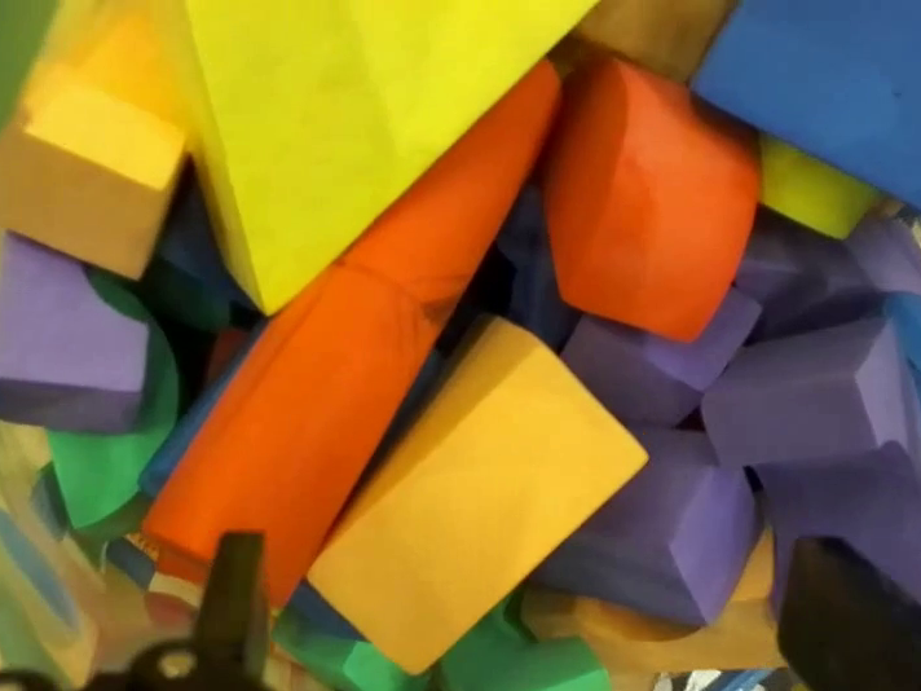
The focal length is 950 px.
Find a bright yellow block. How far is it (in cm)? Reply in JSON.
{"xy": [516, 454], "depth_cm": 21.1}
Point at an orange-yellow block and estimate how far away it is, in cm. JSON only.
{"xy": [638, 642], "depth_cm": 28.5}
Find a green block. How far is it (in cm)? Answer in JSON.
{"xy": [528, 687], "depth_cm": 26.0}
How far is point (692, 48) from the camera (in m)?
0.23
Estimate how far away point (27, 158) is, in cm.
20.5
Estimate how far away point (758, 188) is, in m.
0.24
